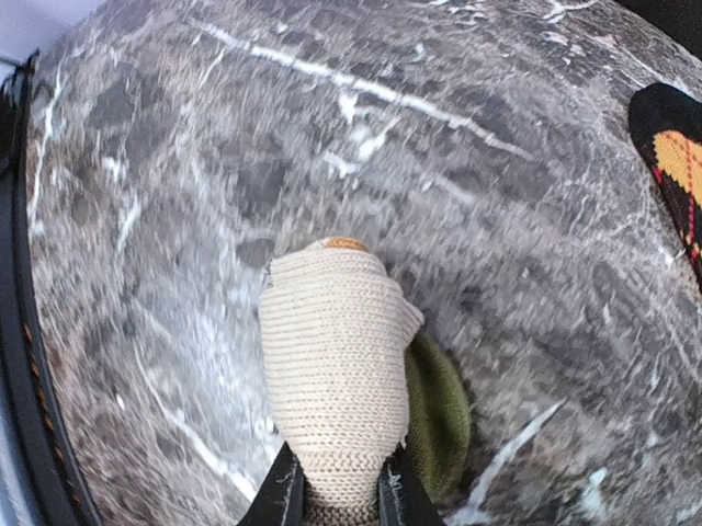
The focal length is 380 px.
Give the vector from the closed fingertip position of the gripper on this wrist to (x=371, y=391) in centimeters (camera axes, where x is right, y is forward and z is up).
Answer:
(0.6, -1.5, 2.4)

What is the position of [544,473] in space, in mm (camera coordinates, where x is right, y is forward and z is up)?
(66, 96, -68)

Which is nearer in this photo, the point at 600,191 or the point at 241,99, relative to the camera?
the point at 600,191

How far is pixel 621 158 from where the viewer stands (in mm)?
130

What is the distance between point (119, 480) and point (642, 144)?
10.61 inches

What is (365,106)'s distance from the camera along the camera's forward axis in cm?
16.6

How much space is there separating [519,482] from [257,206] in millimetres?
145

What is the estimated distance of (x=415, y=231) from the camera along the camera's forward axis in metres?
0.137

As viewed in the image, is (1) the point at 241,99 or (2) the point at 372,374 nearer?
(2) the point at 372,374

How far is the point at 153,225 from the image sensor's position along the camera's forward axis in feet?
0.543

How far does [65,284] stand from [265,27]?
201 millimetres

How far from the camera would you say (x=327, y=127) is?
16.5cm

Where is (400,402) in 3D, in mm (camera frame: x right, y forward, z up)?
(14, 83, -32)

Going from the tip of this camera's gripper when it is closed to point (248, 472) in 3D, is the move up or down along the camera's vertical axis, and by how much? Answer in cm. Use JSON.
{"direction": "down", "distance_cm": 2.1}

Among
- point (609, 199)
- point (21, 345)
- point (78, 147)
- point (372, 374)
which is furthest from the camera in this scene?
point (78, 147)

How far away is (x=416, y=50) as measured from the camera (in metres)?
0.175

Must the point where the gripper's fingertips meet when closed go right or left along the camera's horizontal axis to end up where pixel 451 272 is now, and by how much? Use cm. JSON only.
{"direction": "right", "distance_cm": 3.8}

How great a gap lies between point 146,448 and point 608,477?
0.562 feet

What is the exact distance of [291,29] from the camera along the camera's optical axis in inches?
8.10

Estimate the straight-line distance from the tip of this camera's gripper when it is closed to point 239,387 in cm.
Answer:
5.1

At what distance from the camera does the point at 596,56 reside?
15.4cm

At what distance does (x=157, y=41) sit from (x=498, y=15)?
0.839 feet

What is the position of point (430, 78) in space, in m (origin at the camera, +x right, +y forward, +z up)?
(0.044, 0.165, 0.091)

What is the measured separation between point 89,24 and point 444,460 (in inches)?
21.36

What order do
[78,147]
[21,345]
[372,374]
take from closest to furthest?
1. [372,374]
2. [21,345]
3. [78,147]

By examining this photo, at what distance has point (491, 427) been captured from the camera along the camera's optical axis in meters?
0.106

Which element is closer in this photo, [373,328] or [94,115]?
[373,328]
